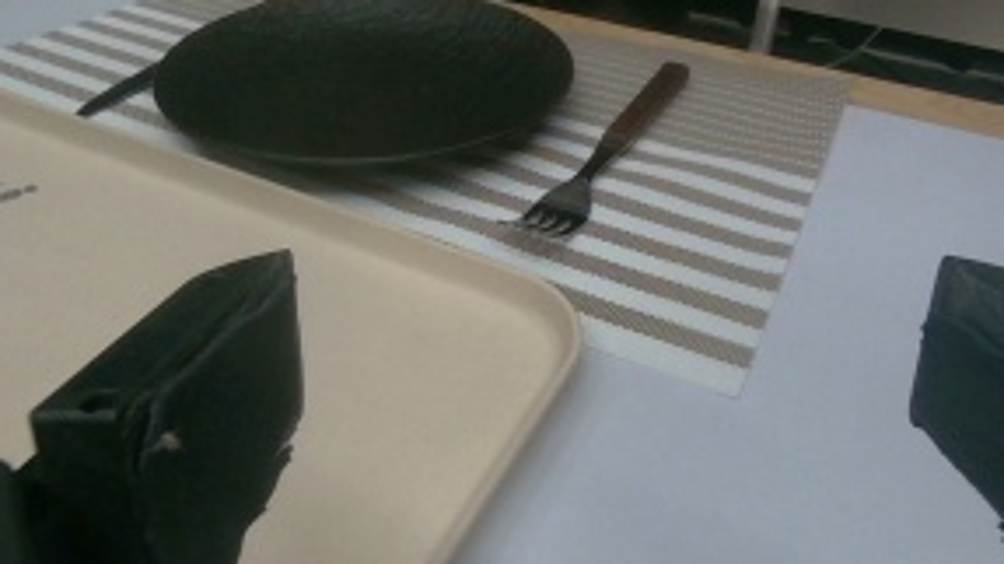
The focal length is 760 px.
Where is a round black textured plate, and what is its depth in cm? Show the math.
Location: (355, 75)
Opposite edges: (159, 77), (571, 77)
Size in the image = 571 - 159 = 412 px
True size ≈ 20.4 cm
Distance from the camera = focal length · true size / size in the image = 760 · 20.4 / 412 = 37.6 cm
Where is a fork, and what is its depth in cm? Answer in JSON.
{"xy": [554, 215], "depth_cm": 32.3}
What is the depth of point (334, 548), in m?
0.196
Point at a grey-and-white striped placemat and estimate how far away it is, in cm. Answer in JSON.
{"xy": [669, 271], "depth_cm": 29.6}
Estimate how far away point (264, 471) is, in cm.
8.2
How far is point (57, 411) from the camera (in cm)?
6.0
